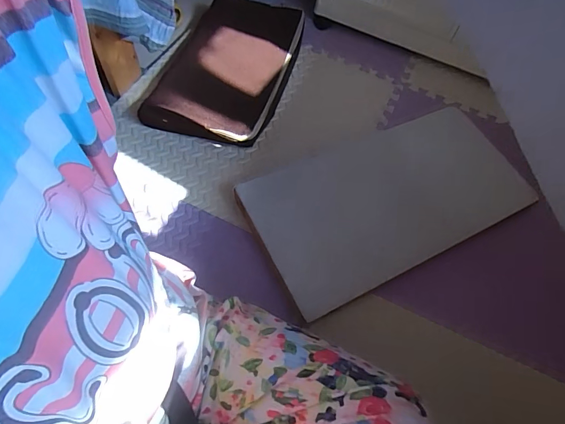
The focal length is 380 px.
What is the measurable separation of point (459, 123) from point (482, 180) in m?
0.156

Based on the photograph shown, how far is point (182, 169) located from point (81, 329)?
1.934 feet

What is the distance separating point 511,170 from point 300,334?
58.7cm

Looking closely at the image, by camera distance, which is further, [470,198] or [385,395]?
[470,198]

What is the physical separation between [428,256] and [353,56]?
23.81 inches

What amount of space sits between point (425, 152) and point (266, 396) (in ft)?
1.950

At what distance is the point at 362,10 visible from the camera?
101.6 cm

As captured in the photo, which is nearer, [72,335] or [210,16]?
[72,335]

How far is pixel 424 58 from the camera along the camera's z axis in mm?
1031

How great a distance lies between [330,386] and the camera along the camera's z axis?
1.460ft

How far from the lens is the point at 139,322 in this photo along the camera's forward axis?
0.295 m

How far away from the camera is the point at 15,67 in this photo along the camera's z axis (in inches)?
7.72

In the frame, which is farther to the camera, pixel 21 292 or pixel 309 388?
pixel 309 388

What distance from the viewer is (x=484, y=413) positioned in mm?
661

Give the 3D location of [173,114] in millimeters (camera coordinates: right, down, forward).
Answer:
(-230, -207, 814)

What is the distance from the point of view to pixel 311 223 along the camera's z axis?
2.440 feet

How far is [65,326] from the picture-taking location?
0.759 ft

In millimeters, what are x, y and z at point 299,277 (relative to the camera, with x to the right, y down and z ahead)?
(30, 116, 685)

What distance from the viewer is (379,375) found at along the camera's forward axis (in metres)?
0.462

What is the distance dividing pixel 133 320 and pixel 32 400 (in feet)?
0.248

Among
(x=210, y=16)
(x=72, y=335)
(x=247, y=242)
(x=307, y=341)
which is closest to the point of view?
(x=72, y=335)

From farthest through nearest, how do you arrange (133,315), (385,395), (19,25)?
(385,395)
(133,315)
(19,25)

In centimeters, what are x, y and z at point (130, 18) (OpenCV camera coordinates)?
(-25.9, -32.9, 65.6)
